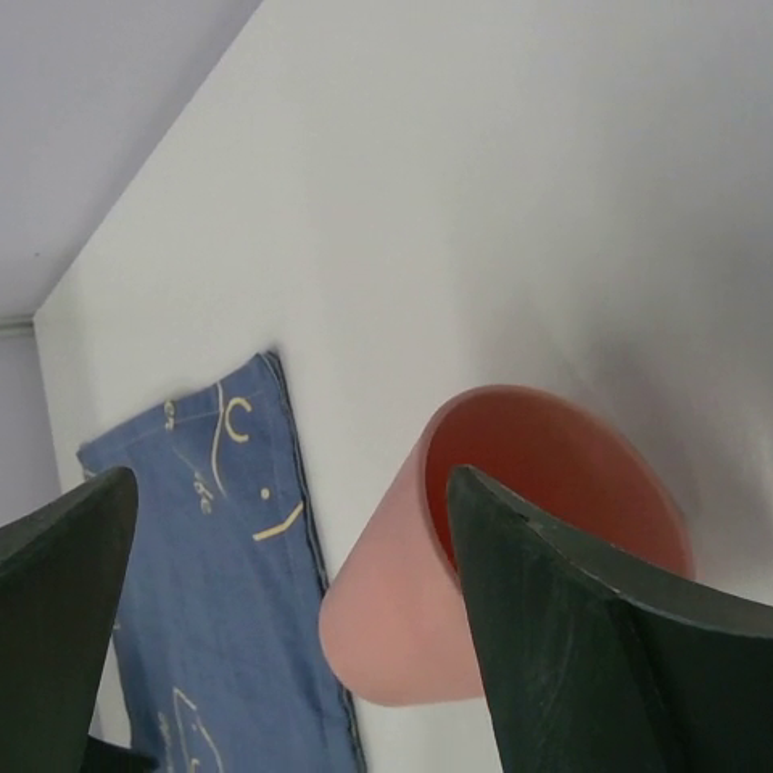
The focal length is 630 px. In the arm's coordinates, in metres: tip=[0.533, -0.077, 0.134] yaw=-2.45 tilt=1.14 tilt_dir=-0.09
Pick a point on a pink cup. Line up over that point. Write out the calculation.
Pink cup: pixel (400, 591)
Spot straight below the gripper: (489, 439)
Error right in the image ≈ 0.000 m
Error up in the image ≈ -0.039 m
Image right, in the arm's axes = (cos(yaw), sin(yaw)) = (cos(-2.45), sin(-2.45)) = (-0.770, -0.638)
Image up, in the arm's axes = (-sin(yaw), cos(yaw)) = (0.638, -0.770)
Move = error right · image right + error up · image up = 0.000 · (-0.770, -0.638) + (-0.039) · (0.638, -0.770) = (-0.025, 0.030) m
Target = tip + move = (0.533, -0.077) + (-0.025, 0.030) = (0.508, -0.047) m
Length of the move = √((-0.025)² + 0.030²) = 0.039 m
Already lined up (within 0.02 m)? 0.039 ≥ 0.02, so no
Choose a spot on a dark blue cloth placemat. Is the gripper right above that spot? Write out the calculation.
Dark blue cloth placemat: pixel (232, 691)
Spot straight below the gripper: (489, 439)
Error right in the image ≈ -0.278 m
Error up in the image ≈ -0.271 m
Image right, in the arm's axes = (cos(yaw), sin(yaw)) = (cos(-2.45), sin(-2.45)) = (-0.770, -0.638)
Image up, in the arm's axes = (-sin(yaw), cos(yaw)) = (0.638, -0.770)
Move = error right · image right + error up · image up = -0.278 · (-0.770, -0.638) + (-0.271) · (0.638, -0.770) = (0.041, 0.386) m
Target = tip + move = (0.533, -0.077) + (0.041, 0.386) = (0.574, 0.309) m
Length of the move = √(0.041² + 0.386²) = 0.388 m
Lined up (within 0.02 m)? 0.388 ≥ 0.02, so no
